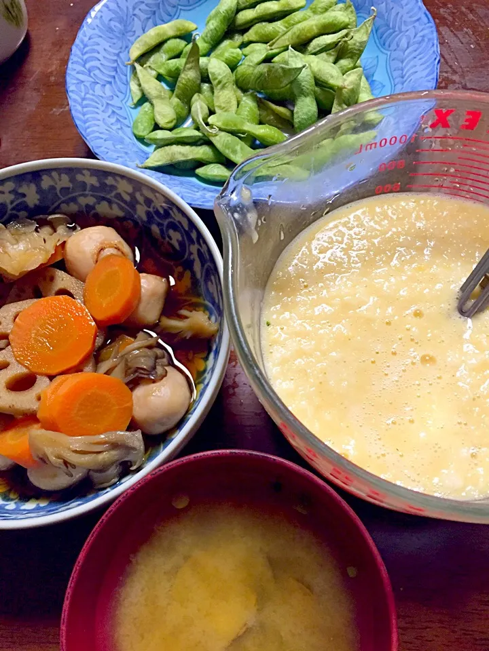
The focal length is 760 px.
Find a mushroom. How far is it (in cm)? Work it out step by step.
Location: (88, 454)
Edge pixels: (31, 451), (142, 456)
Size in pixels = sqrt((142 - 31)^2 + (456 - 451)^2) = 111 px
Physical size ≈ 4.6 cm
Depth = focal length * physical size / size in pixels = 760 * 4.6 / 111 = 31.5 cm
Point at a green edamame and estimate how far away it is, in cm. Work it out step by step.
Location: (187, 84)
Edge pixels: (177, 121), (195, 42)
Size in pixels = sqrt((195 - 177)^2 + (121 - 42)^2) = 81 px
Physical size ≈ 4.7 cm
Depth = focal length * physical size / size in pixels = 760 * 4.7 / 81 = 44.1 cm
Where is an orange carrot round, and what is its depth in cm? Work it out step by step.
Location: (89, 405)
Edge pixels: (45, 409), (132, 401)
Size in pixels = sqrt((132 - 45)^2 + (409 - 401)^2) = 87 px
Physical size ≈ 3.7 cm
Depth = focal length * physical size / size in pixels = 760 * 3.7 / 87 = 32.3 cm
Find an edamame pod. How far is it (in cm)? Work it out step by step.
Location: (183, 155)
Edge pixels: (139, 165), (221, 154)
Size in pixels = sqrt((221 - 139)^2 + (165 - 154)^2) = 83 px
Physical size ≈ 4.5 cm
Depth = focal length * physical size / size in pixels = 760 * 4.5 / 83 = 41.2 cm
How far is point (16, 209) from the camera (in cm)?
36.5
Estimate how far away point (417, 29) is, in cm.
42.9
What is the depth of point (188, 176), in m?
0.420
